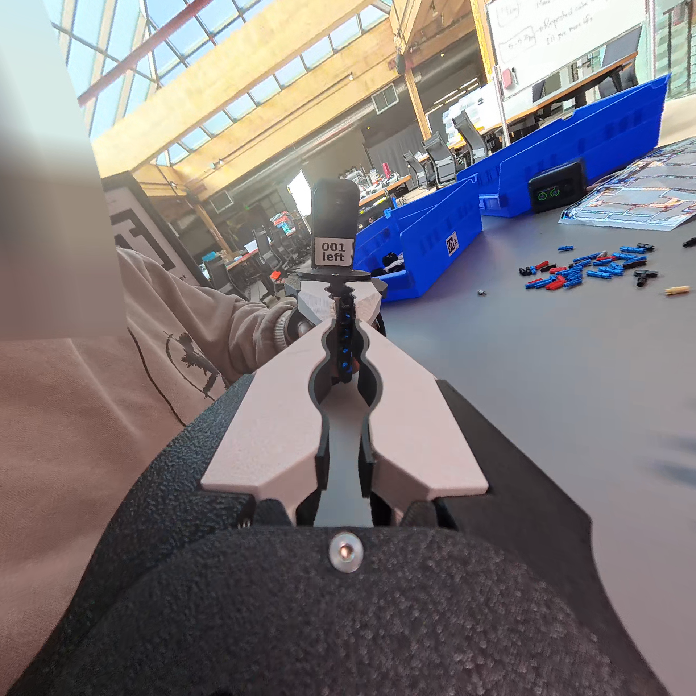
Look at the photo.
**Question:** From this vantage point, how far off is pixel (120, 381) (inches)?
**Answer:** 10.0

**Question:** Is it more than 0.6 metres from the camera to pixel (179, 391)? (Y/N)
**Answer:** N

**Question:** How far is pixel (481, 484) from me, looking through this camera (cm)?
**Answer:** 6.4

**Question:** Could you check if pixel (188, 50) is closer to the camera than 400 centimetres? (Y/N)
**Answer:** N

